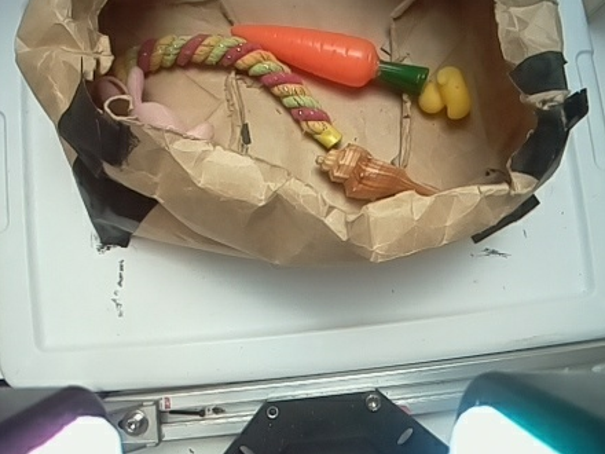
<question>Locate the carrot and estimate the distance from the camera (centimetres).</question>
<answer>311,52, 29.0 centimetres</answer>
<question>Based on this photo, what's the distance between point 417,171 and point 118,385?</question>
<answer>23.6 centimetres.</answer>
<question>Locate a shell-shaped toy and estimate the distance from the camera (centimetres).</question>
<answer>367,172, 27.7 centimetres</answer>
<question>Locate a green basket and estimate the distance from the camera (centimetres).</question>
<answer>No green basket in this image.</answer>
